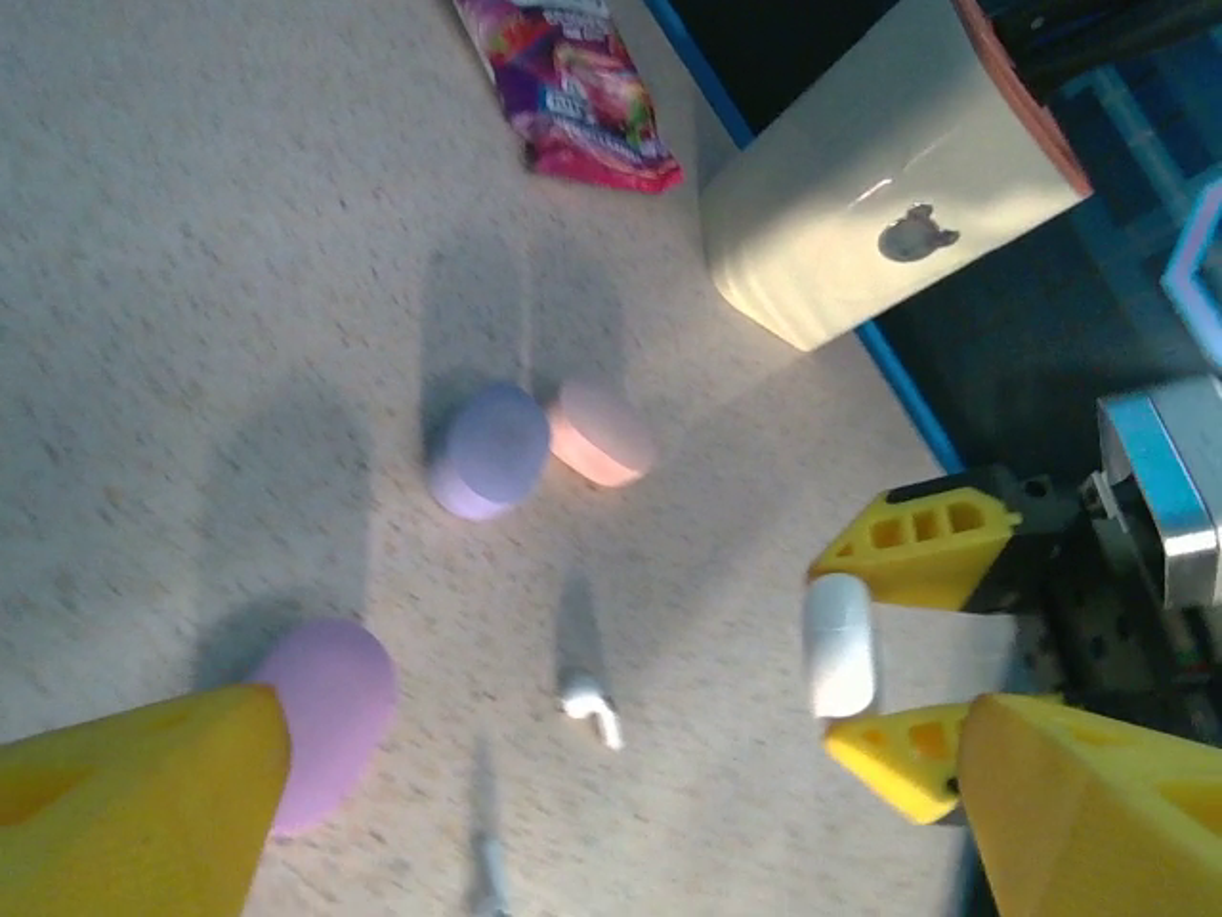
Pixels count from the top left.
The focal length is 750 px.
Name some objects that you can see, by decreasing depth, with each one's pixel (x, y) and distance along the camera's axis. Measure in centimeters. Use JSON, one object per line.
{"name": "purple candy packet", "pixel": [566, 81], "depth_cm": 42.6}
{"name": "pink round object", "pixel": [596, 430], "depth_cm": 33.1}
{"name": "purple round object", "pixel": [493, 453], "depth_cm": 28.5}
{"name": "small white plastic piece", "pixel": [581, 696], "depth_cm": 28.3}
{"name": "small white plastic piece", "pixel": [841, 669], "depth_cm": 21.3}
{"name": "pink round object", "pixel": [333, 681], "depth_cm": 21.0}

